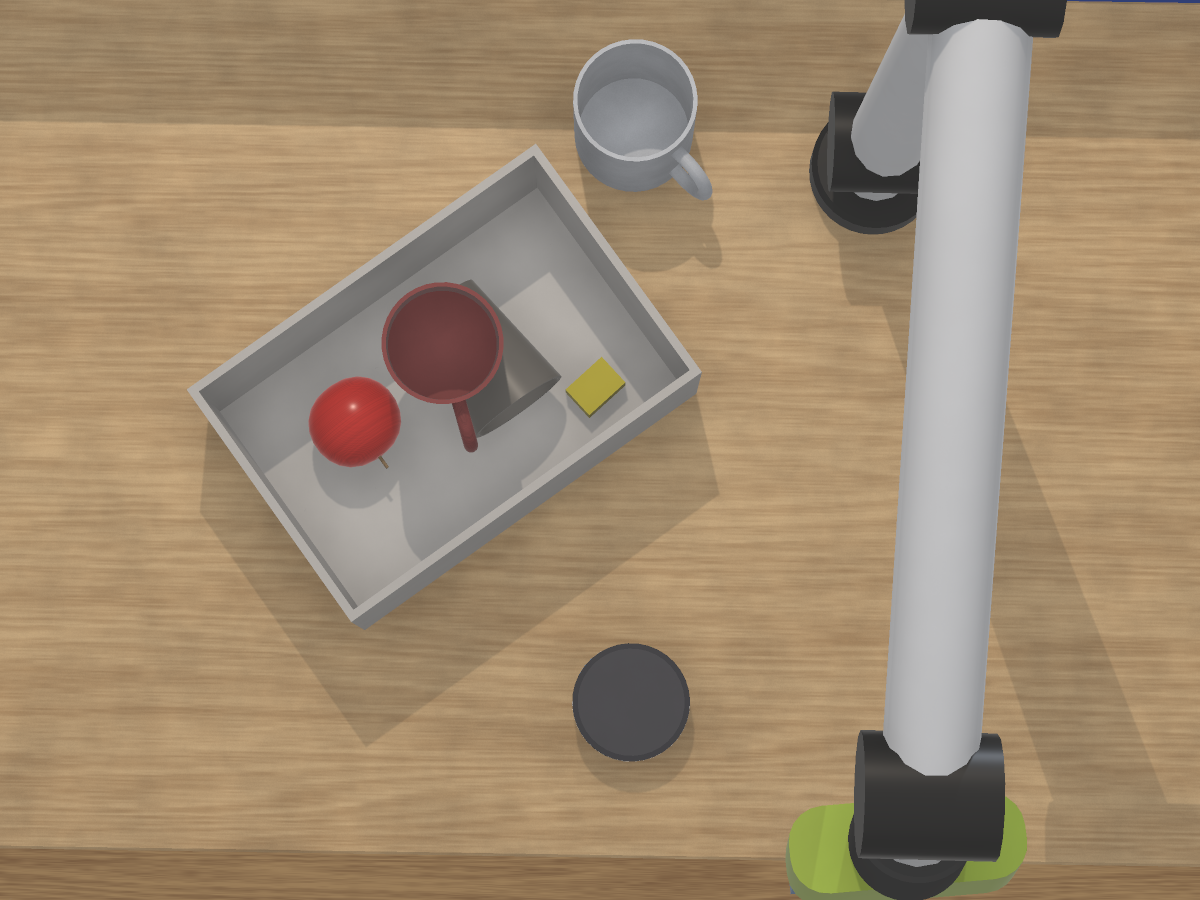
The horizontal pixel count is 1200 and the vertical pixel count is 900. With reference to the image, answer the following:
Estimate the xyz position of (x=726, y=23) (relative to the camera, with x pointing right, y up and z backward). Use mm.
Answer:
(95, 320, -2245)

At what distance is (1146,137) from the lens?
2.236 m

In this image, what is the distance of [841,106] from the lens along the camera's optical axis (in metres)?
2.098

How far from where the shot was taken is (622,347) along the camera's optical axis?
87.23 inches

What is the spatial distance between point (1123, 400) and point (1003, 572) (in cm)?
15.6

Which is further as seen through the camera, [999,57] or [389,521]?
[389,521]

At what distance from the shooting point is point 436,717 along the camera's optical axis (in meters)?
2.189

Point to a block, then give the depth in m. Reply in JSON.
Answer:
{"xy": [595, 387], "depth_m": 2.194}

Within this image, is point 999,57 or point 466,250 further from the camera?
point 466,250

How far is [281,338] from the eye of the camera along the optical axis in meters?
2.115

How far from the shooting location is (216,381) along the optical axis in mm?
2103

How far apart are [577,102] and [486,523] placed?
12.13 inches

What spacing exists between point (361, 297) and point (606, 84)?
0.815 feet

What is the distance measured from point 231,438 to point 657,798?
0.408 metres

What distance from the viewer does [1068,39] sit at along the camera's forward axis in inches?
88.33

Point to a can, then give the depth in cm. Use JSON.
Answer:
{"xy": [631, 702], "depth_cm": 215.6}

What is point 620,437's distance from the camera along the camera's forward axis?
214.0 centimetres

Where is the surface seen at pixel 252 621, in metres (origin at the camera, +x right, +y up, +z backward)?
(-0.255, -0.126, -2.197)
